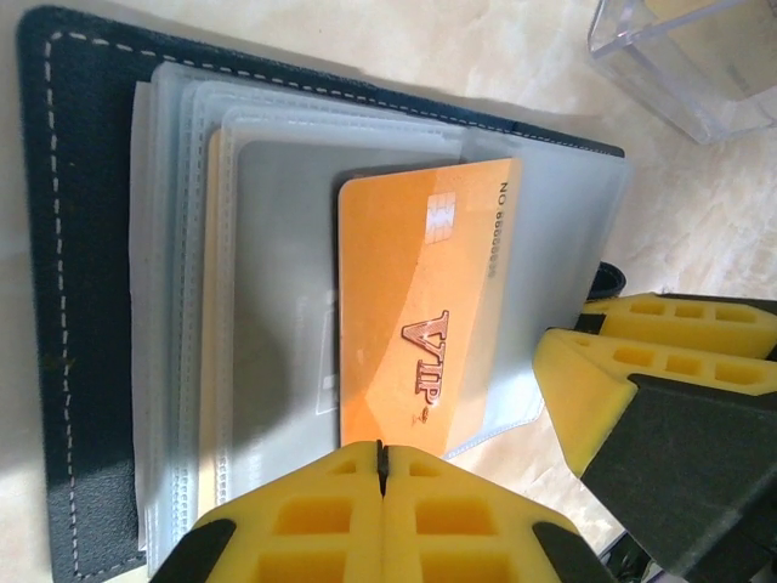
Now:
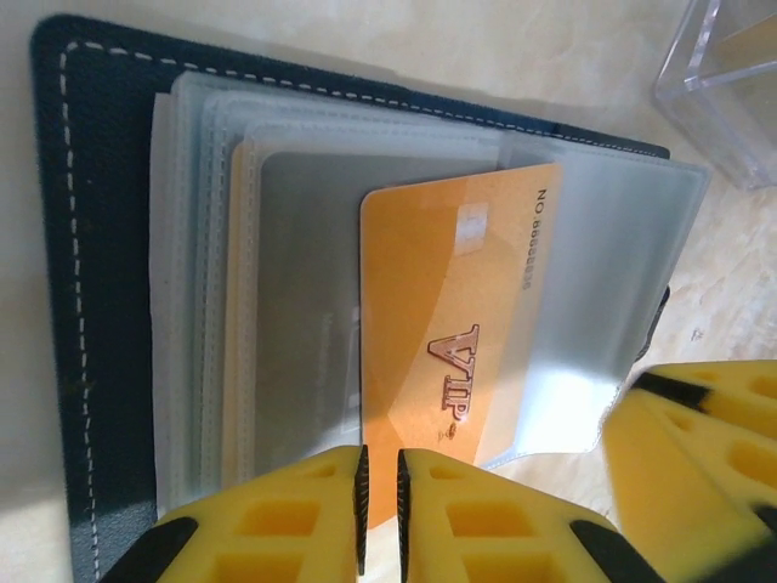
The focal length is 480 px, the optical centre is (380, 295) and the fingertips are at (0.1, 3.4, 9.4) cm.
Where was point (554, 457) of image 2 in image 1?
[526, 428]
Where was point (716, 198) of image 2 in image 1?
[671, 154]
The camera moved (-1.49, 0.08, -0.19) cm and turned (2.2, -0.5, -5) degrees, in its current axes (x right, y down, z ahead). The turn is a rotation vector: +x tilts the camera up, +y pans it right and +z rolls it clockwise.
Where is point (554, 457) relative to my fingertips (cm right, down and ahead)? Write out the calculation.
In image 1: (526, 428)
Lens distortion: small
Without the rotation = (526, 428) rotated by (-2.2, 0.5, 5) degrees = (519, 461)
Parallax in x = 519 - 554 = -35 px
Pixels from centre = 519 - 380 = 139 px
Depth = (focal length * move right - pixels from centre * move ahead) / parallax = (480 * (-1.49) - 139 * (-0.19)) / (-35) = (-715.2 - (-26.41)) / (-35) = -688.79 / (-35) = 19.7 cm
Right of the camera = (x - centre x) * depth / focal length = (554 - 380) * 19.7 / 480 = 7.1 cm
Down from the camera = (y - centre y) * depth / focal length = (457 - 295) * 19.7 / 480 = 6.6 cm
Offset = (right, down, depth) - fingertips = (7.1, 6.6, 19.7) - (0.1, 3.4, 9.4) = (7.0, 3.2, 10.3) cm
Between the fingers? no
